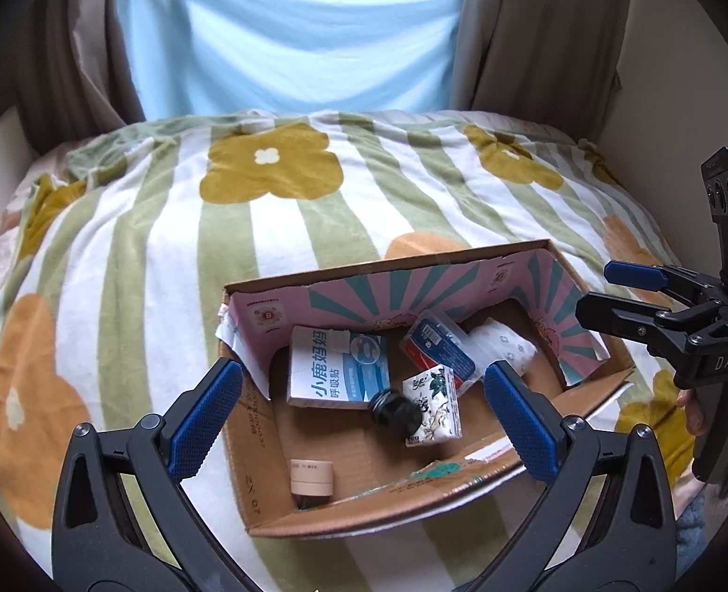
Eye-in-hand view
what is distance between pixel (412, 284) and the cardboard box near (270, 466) 184 millimeters
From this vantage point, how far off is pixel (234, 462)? 128 millimeters
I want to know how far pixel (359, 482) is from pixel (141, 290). 289 millimeters
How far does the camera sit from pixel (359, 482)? 204 millimeters
